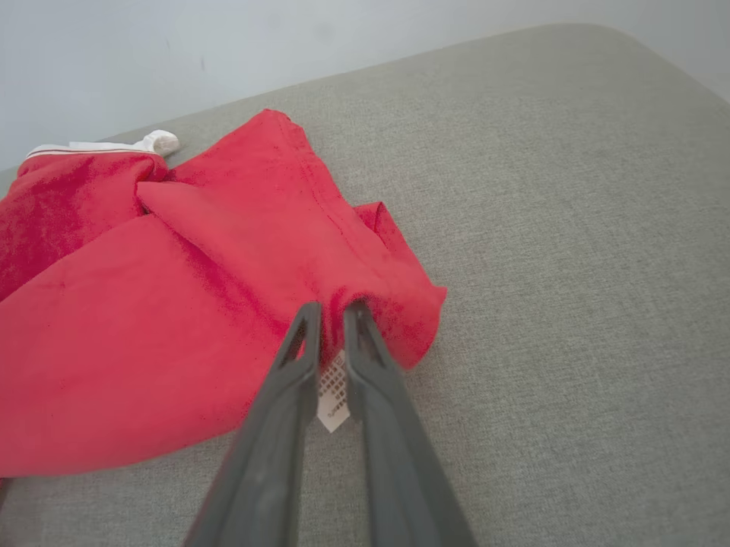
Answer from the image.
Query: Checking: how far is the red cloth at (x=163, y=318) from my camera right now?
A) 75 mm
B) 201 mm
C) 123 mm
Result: B
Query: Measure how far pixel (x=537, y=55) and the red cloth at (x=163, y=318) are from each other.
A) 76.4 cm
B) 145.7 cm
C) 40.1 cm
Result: C
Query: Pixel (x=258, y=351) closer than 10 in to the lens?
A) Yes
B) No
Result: A
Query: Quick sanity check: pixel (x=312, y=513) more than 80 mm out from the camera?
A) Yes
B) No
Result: A
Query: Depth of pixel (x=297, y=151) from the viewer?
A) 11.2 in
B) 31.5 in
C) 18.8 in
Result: A
